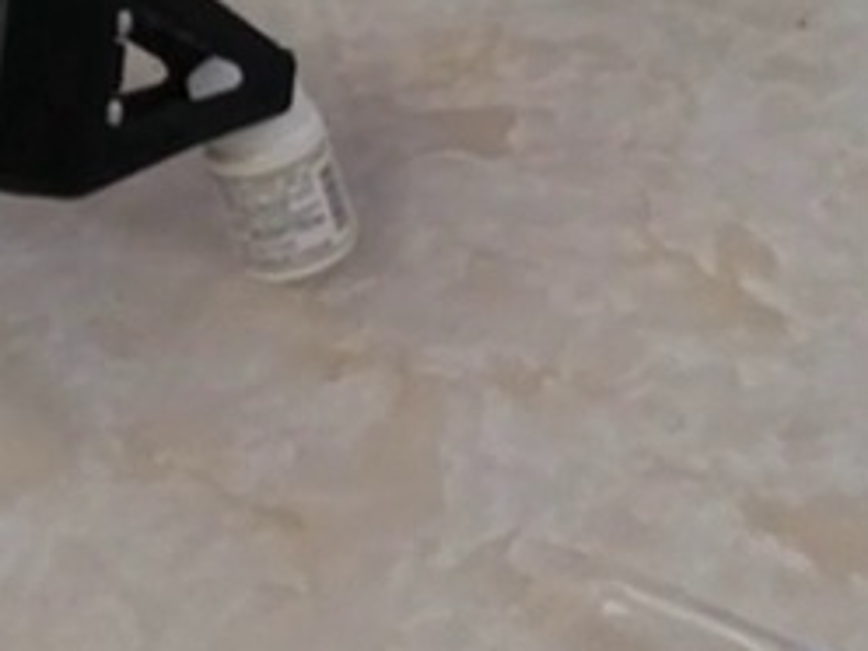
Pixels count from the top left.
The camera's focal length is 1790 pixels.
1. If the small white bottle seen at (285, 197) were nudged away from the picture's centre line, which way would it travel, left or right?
Left.
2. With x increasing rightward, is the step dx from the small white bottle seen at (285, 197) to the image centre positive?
Yes.
